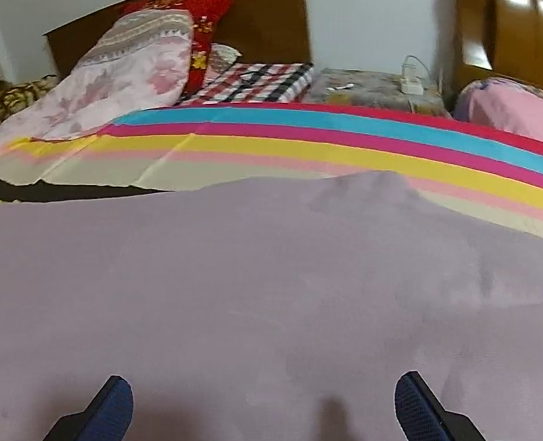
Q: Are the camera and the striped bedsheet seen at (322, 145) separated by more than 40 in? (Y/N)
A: N
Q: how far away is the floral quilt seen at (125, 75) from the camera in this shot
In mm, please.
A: 1117 mm
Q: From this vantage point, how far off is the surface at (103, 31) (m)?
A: 1.557 m
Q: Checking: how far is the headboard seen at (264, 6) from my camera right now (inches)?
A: 53.0 in
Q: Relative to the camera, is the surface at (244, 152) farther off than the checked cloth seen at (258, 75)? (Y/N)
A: N
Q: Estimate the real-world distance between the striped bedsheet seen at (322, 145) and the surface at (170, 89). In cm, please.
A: 86.6 cm
